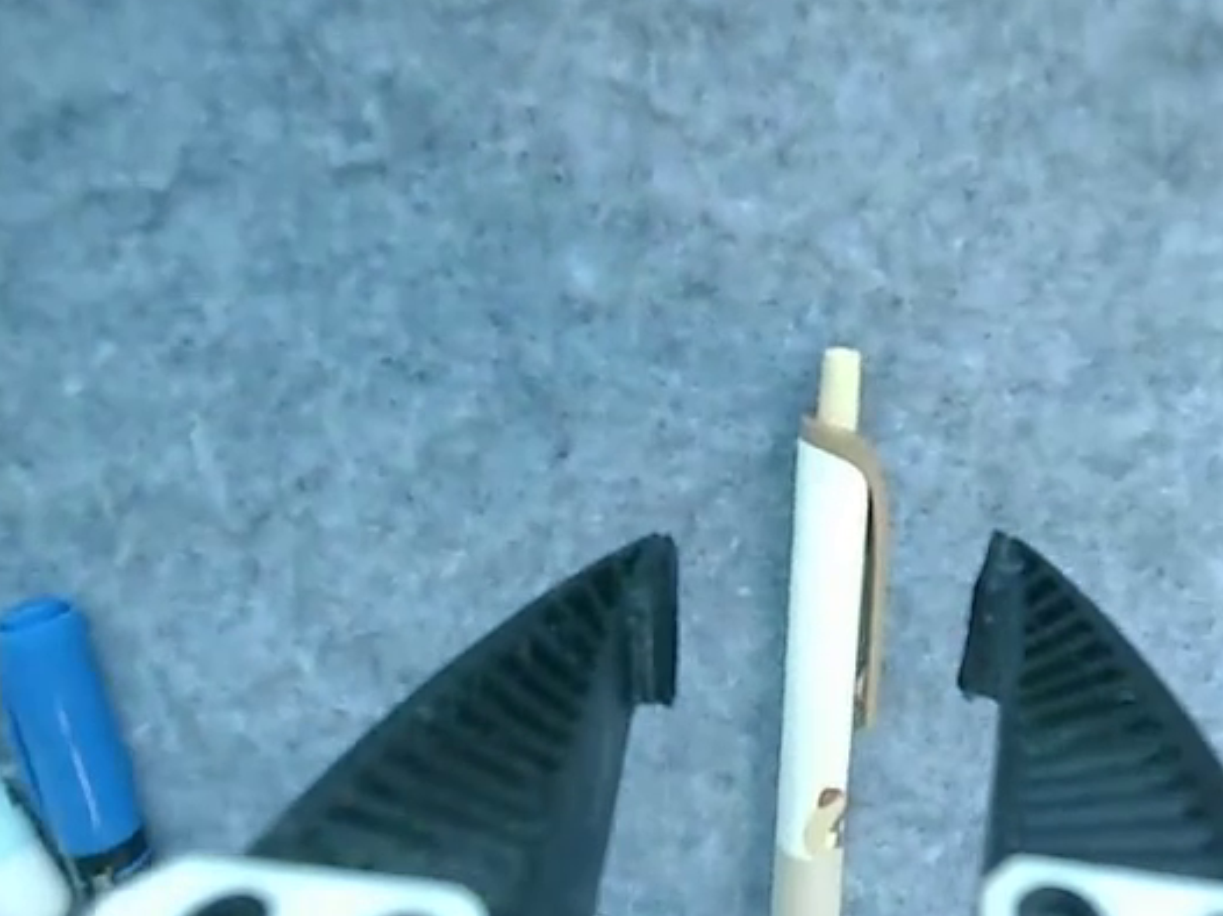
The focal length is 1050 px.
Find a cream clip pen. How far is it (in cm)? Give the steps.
Pixel: (826, 707)
Edge pixels: (786, 635), (878, 640)
Apparent span = √((878 - 786)² + (640 - 635)²) = 92 px
Real span ≈ 1.4 cm
Distance = focal length · real span / apparent span = 1050 · 1.4 / 92 = 16.0 cm
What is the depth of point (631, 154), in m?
0.149
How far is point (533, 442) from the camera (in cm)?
15.8
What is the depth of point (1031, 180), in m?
0.148
